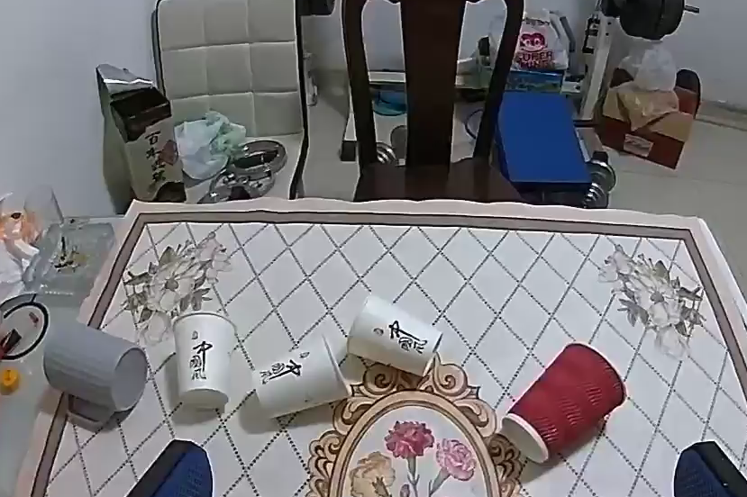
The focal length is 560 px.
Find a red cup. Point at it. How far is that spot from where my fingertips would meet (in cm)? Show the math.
Where the fingertips would meet: pixel (447, 439), depth: about 12.9 cm
Red cup: pixel (579, 388), depth: about 52.5 cm
Ahead = object depth - fingertip depth = 52.5 - 12.9 = 39.6 cm
Right of the fingertips: about 13.2 cm
Down from the fingertips: about 6.3 cm
Straight-line distance = sqrt(ahead^2 + right^2 + down^2) = sqrt(39.6^2 + 13.2^2 + 6.3^2) = 42.2 cm
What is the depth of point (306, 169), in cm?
201.8
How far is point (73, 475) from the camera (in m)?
0.480
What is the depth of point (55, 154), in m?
0.876
